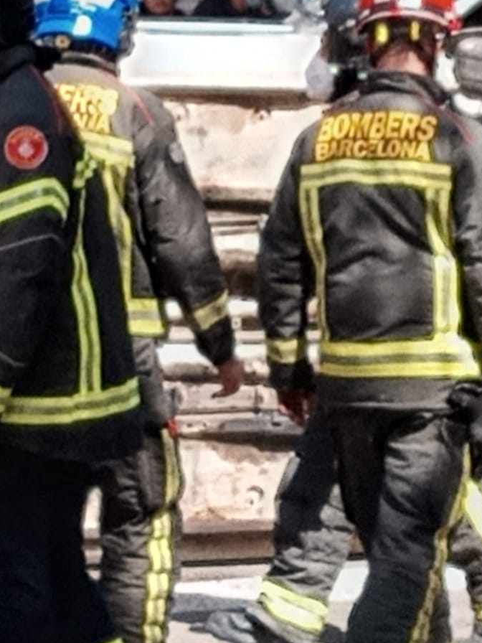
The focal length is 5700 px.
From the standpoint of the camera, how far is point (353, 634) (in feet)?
43.8

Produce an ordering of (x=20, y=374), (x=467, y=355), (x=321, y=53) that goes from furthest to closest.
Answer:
(x=321, y=53)
(x=467, y=355)
(x=20, y=374)

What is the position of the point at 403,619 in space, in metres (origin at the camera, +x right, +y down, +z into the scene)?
(0.38, 0.70, 13.33)

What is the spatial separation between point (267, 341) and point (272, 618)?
1.80 m

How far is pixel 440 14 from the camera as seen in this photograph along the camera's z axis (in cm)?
1342

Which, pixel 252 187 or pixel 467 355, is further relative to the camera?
pixel 252 187

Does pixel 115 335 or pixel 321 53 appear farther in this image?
pixel 321 53

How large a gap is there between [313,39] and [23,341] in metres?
6.71

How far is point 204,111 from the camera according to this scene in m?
18.0

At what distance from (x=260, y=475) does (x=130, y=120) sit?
193 inches

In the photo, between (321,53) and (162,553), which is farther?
(321,53)

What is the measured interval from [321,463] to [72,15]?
9.27 ft

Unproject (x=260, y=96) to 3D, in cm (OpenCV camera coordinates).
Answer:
(6, -71, 1797)

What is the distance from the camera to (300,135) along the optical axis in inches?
554

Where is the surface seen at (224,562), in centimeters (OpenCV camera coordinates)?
(-5, 77, 1826)

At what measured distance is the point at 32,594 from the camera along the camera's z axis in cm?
1167

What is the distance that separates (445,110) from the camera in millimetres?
13438

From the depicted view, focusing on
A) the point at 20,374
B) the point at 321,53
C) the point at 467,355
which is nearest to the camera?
the point at 20,374

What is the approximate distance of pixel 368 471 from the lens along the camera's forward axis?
536 inches

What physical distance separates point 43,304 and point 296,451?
4889 millimetres

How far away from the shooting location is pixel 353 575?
1781cm

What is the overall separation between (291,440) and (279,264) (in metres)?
4.39

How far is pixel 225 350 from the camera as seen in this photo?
14.0 metres
